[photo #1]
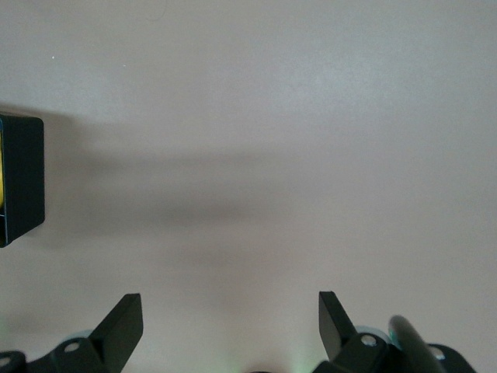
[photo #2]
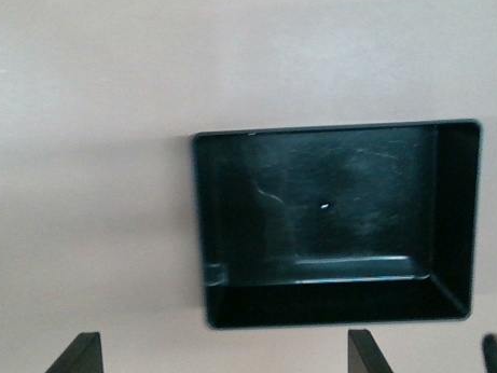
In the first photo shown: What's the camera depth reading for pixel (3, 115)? approx. 490 millimetres
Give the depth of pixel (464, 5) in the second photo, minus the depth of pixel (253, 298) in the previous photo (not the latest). -118 millimetres
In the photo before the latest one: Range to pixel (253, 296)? approx. 640 millimetres
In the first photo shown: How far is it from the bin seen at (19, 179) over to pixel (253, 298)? approx. 503 millimetres
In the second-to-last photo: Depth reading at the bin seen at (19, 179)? approx. 537 millimetres
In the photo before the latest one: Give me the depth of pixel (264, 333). approx. 660 millimetres
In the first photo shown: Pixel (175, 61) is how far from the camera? approx. 543 millimetres
